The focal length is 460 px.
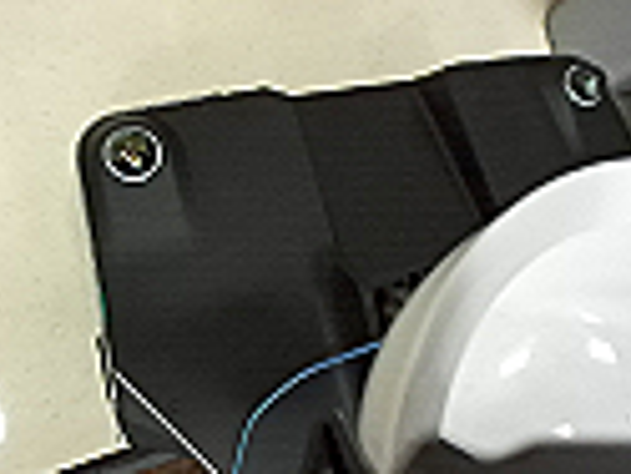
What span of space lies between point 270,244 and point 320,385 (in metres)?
0.136

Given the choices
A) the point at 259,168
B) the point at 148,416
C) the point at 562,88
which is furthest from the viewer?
the point at 562,88

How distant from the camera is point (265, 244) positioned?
0.435 metres

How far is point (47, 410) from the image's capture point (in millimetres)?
631

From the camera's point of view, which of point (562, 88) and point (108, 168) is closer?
point (108, 168)

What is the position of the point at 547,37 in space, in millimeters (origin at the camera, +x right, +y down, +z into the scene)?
(494, -427, 1016)

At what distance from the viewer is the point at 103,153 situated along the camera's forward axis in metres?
0.413

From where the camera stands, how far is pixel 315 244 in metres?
0.443

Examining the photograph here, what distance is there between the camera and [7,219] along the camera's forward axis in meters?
0.632

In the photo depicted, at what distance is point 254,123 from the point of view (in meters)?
0.469

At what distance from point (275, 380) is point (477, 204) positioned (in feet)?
0.998

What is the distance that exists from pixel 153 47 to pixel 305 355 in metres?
0.584

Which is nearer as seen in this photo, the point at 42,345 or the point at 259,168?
the point at 259,168

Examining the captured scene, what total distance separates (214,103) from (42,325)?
44.3 cm

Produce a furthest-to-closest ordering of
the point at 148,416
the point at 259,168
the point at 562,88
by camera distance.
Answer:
1. the point at 562,88
2. the point at 259,168
3. the point at 148,416

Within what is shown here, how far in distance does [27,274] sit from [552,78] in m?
0.757

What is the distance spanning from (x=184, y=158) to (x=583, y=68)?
497 mm

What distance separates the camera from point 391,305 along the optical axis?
0.385 m

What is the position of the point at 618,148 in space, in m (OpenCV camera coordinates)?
(0.364, -0.107, 0.580)

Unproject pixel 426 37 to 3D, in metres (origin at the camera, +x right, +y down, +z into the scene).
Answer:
(0.217, -0.394, 0.921)

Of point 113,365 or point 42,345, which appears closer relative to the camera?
point 113,365

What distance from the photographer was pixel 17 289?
25.01 inches

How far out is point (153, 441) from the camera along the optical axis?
37.1 centimetres
